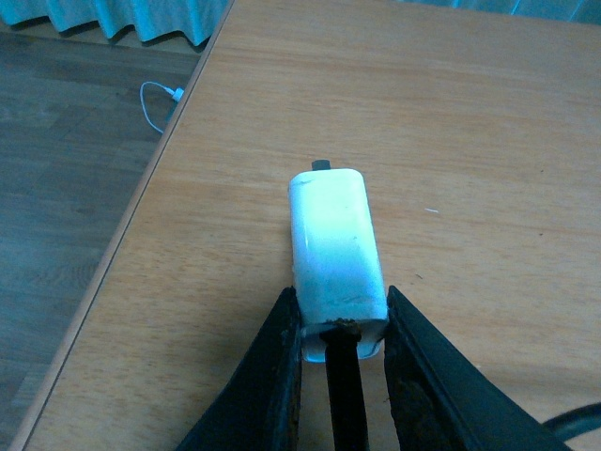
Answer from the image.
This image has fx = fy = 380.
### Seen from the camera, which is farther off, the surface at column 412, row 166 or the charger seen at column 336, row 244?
The surface at column 412, row 166

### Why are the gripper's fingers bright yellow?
The gripper's fingers aren't yellow; they are black.

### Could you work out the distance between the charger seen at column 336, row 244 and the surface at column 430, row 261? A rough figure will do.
8 cm

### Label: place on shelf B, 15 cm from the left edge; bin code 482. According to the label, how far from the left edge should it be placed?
15 cm

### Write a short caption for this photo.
A robot gripper reaches for a small object on a wooden tabletop.

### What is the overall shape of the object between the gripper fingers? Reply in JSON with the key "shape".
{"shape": "cylinder"}

